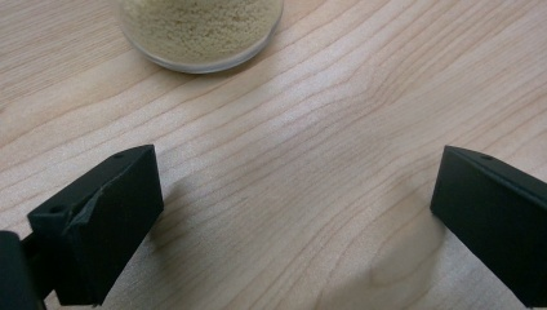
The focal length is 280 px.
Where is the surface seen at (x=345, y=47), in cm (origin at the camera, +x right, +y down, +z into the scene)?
(4.1, -6.3, 16.2)

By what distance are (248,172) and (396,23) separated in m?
0.129

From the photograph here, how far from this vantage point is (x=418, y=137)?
0.141 m

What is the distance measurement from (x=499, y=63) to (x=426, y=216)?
105mm

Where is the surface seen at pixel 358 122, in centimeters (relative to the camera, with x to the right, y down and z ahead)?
(4.3, -1.7, 14.4)

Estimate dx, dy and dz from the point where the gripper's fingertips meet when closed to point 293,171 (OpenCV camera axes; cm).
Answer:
(0.0, 0.6, 2.2)

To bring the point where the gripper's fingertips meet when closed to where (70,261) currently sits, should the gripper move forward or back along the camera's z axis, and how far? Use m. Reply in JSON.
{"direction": "back", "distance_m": 0.053}

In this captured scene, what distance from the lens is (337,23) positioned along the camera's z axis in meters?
0.168

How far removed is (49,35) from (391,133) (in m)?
0.200

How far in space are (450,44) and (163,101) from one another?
0.551 feet

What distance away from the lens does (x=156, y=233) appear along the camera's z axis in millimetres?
123

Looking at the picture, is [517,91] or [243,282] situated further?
[517,91]

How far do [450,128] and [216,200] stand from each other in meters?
0.124

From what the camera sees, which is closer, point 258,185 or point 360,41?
point 258,185

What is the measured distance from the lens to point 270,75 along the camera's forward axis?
0.505 ft

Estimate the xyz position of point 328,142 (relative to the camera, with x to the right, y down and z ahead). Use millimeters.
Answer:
(27, -6, 139)

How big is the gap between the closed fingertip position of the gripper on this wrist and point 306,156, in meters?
0.025

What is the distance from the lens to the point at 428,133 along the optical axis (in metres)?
0.142

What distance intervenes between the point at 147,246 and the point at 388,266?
0.105 m

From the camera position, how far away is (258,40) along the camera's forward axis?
14.9cm

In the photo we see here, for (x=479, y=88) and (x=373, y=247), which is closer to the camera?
(x=373, y=247)

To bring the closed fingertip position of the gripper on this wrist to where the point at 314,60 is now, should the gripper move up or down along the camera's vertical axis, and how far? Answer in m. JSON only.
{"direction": "up", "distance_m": 0.056}

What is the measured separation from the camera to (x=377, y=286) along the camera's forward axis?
0.384ft

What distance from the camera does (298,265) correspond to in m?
0.120

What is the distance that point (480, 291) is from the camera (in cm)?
11.7
